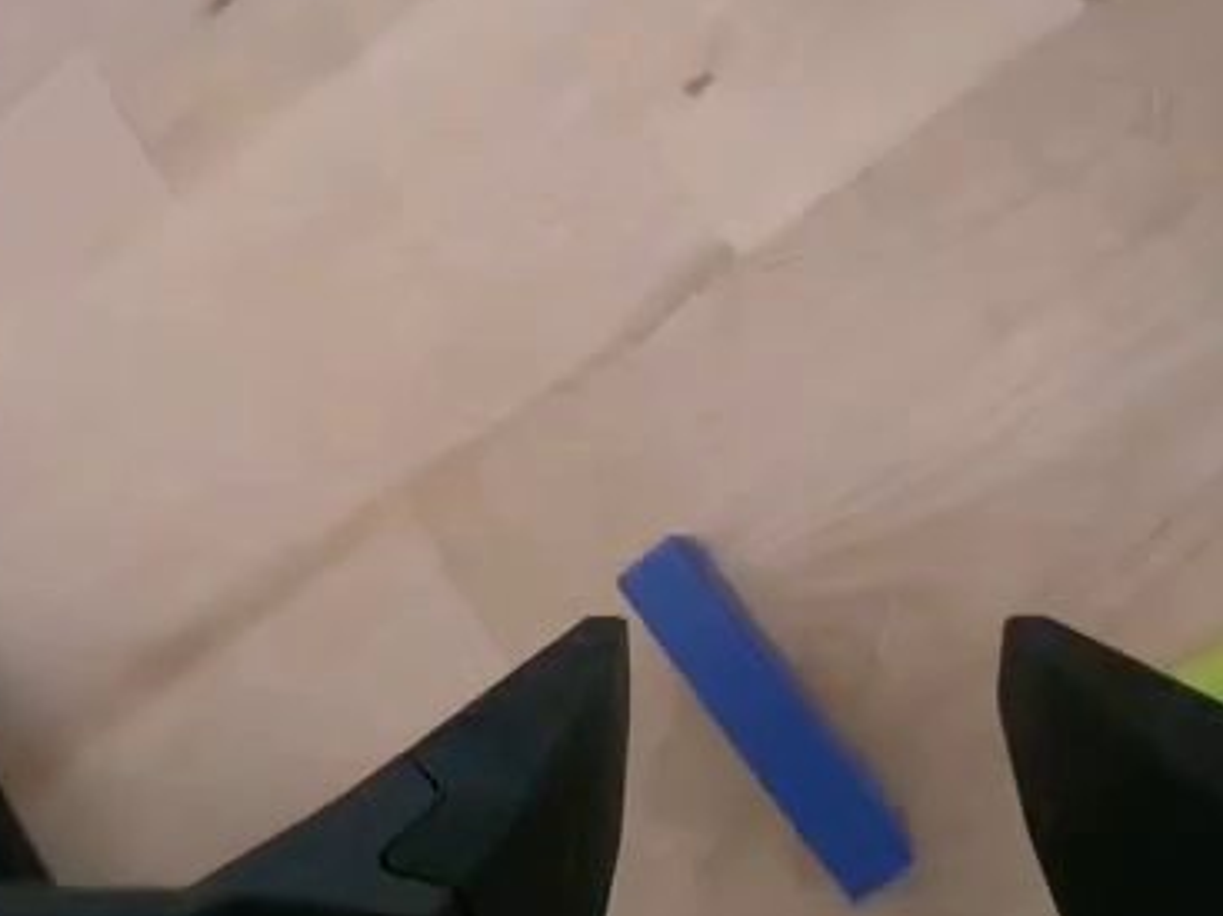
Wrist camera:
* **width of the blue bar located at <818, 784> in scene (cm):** 1.6
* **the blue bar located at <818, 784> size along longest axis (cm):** 7.6
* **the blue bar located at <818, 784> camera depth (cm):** 20.3
